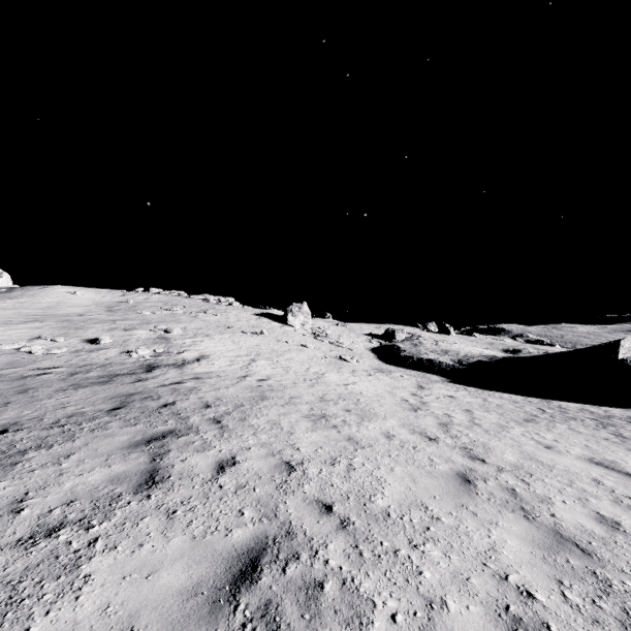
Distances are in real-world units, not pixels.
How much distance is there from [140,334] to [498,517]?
76.7 ft

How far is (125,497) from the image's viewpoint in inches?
177

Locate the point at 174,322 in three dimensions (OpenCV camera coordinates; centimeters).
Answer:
(-1243, 76, 2918)

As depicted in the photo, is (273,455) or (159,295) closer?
(273,455)

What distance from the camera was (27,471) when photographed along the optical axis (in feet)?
16.6

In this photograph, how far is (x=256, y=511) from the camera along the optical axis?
4.30m

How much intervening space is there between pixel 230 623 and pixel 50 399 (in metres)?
9.34

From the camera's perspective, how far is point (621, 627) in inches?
114

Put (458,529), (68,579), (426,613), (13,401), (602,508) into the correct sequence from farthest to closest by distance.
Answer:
(13,401) > (602,508) > (458,529) > (68,579) > (426,613)

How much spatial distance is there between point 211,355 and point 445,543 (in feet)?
57.5

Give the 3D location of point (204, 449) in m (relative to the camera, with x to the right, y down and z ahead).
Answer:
(-2.07, 2.54, 6.17)

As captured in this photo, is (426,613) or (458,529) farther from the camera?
(458,529)

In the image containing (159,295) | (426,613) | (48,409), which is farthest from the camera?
(159,295)

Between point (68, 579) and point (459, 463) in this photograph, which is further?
point (459, 463)

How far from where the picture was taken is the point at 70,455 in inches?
222

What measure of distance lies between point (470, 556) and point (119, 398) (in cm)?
947

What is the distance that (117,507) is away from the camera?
4.25 metres

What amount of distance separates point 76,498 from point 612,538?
716 cm

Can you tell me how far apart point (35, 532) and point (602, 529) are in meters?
7.22

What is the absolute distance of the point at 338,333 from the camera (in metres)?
41.0

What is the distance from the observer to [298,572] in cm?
330

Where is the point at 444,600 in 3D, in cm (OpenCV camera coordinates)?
(120, 267, 302)

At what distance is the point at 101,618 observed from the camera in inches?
107
